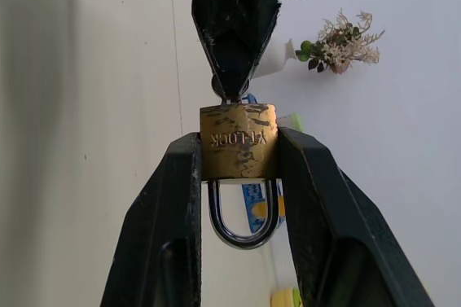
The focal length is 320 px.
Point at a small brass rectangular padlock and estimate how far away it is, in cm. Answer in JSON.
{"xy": [239, 132], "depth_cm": 9.6}
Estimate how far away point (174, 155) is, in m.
0.08
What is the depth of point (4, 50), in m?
0.16
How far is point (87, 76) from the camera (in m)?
0.22
